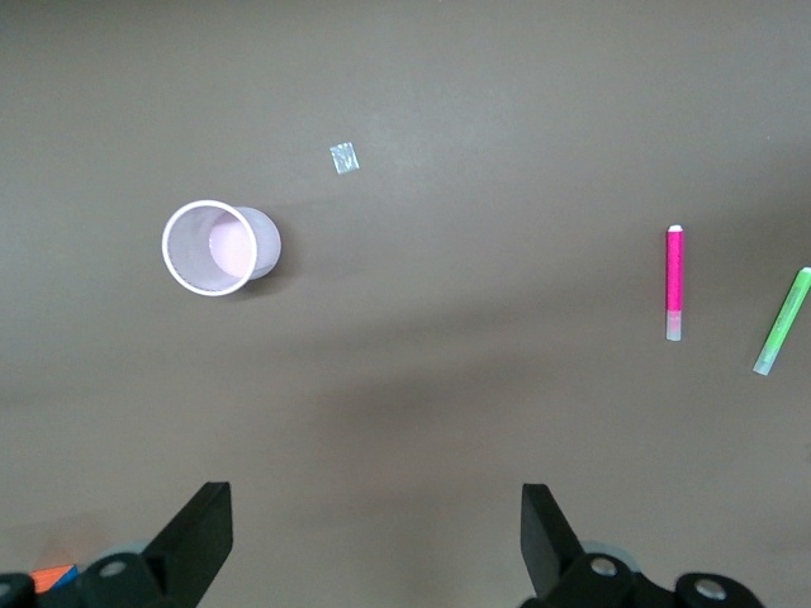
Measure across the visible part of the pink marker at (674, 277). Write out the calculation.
Physical span ≈ 13.3 cm
Edges: (674, 226), (674, 340)
Span in the image = 340 - 226 = 114 px
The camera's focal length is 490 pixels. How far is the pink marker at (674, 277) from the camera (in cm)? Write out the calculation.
Depth = focal length * physical span / span in the image = 490 * 13.3 / 114 = 57.2 cm
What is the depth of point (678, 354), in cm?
57.6
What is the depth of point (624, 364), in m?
0.579
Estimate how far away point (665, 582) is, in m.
0.632
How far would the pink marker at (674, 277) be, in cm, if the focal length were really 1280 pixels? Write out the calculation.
Depth = focal length * physical span / span in the image = 1280 * 13.3 / 114 = 149.3 cm
